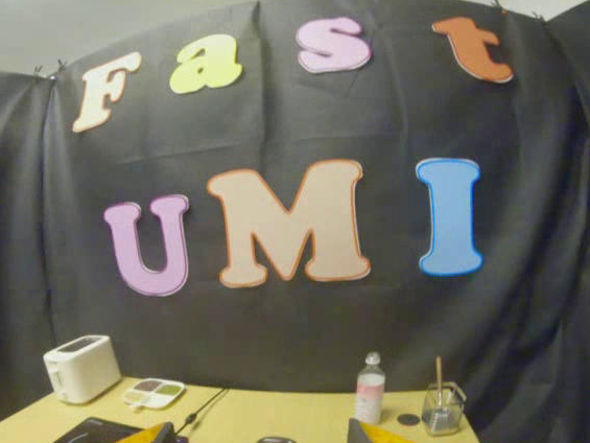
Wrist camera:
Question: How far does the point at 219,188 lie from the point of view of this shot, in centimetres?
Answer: approx. 84.8 centimetres

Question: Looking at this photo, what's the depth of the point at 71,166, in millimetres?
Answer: approx. 942 millimetres

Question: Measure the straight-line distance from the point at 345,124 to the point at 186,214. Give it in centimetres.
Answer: approx. 48.3 centimetres

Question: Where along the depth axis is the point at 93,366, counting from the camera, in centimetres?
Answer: approx. 71.0 centimetres

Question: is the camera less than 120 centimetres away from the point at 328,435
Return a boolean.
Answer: true

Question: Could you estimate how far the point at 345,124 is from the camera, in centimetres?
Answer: approx. 82.0 centimetres

